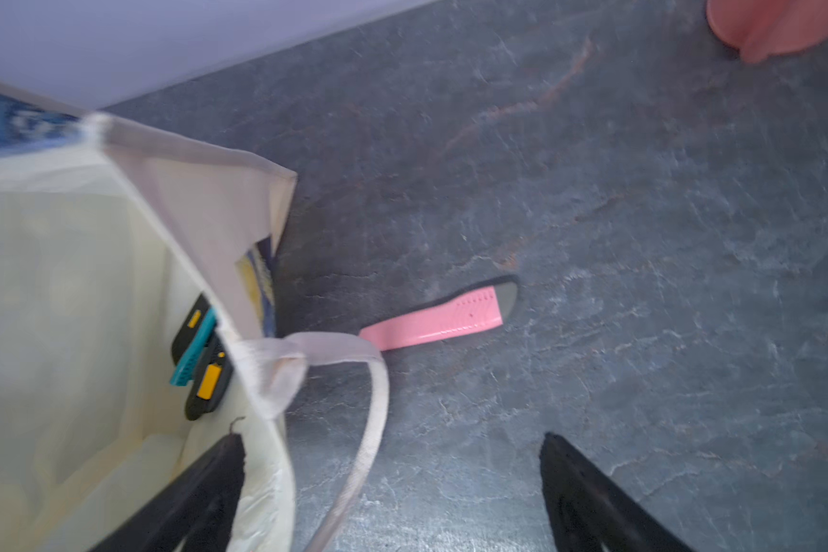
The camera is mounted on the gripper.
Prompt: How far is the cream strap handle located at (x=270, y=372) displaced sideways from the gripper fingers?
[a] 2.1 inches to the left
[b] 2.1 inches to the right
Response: a

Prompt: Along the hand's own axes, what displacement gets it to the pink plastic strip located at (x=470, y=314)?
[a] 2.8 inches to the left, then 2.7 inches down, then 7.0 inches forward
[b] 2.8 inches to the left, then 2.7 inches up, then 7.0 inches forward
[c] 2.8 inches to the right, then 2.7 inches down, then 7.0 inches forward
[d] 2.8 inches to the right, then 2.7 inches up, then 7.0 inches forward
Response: c

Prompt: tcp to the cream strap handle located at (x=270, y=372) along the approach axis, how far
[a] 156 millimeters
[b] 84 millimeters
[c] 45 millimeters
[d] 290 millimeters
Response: c

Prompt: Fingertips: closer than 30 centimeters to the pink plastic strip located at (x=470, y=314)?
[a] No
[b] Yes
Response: b

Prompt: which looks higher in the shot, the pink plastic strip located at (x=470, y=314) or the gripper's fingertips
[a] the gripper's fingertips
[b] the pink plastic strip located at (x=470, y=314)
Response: b

